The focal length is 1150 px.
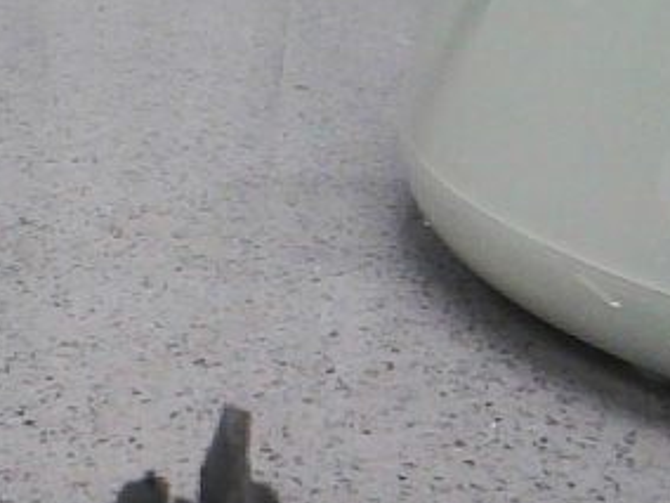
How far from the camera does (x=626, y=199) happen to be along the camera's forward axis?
0.276 m

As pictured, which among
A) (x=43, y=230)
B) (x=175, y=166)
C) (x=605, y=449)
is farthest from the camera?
(x=175, y=166)

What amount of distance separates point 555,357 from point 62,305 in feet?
0.442

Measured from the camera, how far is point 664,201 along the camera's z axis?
27.1 centimetres

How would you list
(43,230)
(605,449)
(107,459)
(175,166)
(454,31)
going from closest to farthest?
(107,459), (605,449), (454,31), (43,230), (175,166)

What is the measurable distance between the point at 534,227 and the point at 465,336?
45 mm

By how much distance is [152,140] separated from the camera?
443 millimetres

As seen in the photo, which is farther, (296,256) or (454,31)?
(296,256)

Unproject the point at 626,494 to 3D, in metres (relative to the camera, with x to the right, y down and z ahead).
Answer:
(0.064, 0.054, 0.265)

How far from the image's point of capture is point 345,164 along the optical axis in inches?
17.38

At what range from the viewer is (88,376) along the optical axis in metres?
0.282

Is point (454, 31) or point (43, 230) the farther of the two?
point (43, 230)

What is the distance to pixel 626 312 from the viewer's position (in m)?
0.283

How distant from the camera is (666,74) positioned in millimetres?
265

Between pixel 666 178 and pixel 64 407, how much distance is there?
14.7 cm

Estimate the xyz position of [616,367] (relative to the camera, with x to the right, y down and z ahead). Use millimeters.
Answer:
(74, 31, 318)

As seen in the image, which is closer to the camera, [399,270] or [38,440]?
[38,440]

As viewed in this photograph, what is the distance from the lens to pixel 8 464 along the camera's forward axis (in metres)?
0.244

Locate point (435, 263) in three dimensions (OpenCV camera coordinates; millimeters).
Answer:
(31, 4, 367)

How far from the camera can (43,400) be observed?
0.883 feet

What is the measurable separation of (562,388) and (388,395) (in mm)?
47

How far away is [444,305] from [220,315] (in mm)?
67

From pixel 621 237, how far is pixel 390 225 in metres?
0.123
